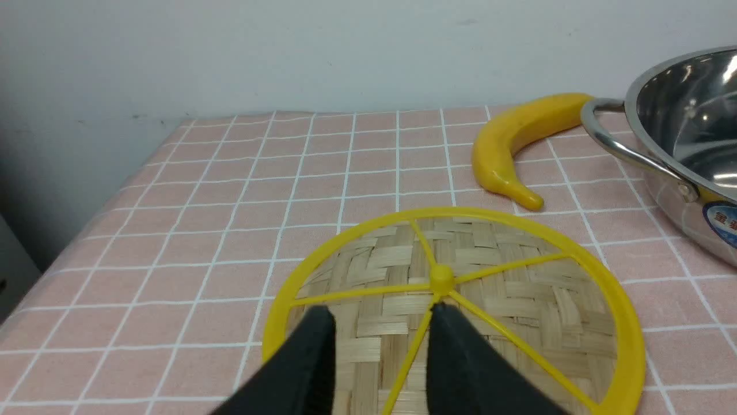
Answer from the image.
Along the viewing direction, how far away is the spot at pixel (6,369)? 33.0 centimetres
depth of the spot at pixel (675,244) 36.2 centimetres
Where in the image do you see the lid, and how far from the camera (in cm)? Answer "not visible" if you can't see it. (489,299), 29.8 centimetres
